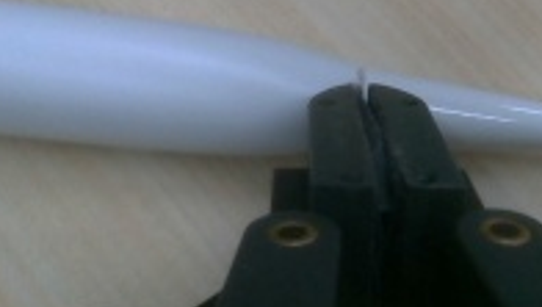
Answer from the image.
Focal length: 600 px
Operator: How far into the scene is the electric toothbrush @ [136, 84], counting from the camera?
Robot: 4.4 inches.
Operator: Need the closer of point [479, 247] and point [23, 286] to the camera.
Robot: Point [479, 247].
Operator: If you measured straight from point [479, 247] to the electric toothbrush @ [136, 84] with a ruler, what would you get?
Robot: 2.7 inches.
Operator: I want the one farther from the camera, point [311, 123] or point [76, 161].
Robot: Point [76, 161].
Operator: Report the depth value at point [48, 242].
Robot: 4.6 inches.
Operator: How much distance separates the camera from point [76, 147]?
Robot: 4.9 inches.
